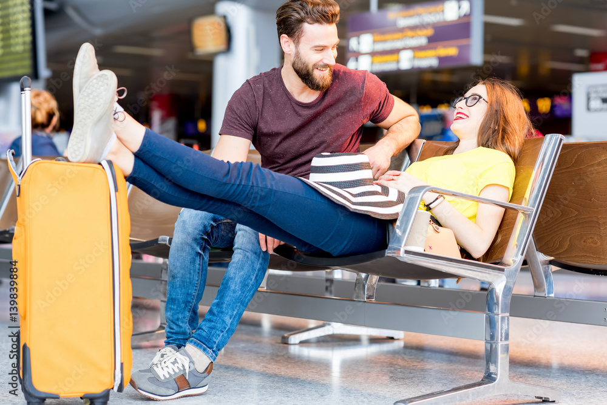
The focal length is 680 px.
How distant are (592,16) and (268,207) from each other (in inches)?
315

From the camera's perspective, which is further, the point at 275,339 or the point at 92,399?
the point at 275,339

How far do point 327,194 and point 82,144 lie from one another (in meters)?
0.57

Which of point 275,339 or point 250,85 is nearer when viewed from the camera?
point 250,85

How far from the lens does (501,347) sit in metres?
1.74

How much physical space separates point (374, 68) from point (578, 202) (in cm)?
461

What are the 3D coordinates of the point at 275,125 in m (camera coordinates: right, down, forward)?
(-0.09, -0.24, 2.17)

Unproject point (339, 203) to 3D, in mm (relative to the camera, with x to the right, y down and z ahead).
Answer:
(88, 3, 1650)

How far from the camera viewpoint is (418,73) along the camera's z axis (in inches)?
467

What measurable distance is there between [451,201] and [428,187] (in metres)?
0.39

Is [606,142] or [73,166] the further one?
[606,142]

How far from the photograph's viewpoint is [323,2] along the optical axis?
216 cm

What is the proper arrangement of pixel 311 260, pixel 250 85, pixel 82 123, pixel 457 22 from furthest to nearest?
pixel 457 22 > pixel 250 85 > pixel 311 260 > pixel 82 123

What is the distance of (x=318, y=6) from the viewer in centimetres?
215

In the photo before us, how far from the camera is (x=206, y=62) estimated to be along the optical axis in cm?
1223

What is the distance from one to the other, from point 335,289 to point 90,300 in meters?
1.42

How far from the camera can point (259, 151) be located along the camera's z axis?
7.45 ft

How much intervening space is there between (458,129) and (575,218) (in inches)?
18.2

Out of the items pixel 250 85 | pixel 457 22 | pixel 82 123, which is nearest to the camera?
pixel 82 123

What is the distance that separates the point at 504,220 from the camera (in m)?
1.93

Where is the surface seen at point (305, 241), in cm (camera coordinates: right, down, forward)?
(0, 10, 180)

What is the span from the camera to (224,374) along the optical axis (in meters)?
2.15

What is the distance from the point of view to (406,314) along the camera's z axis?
200cm
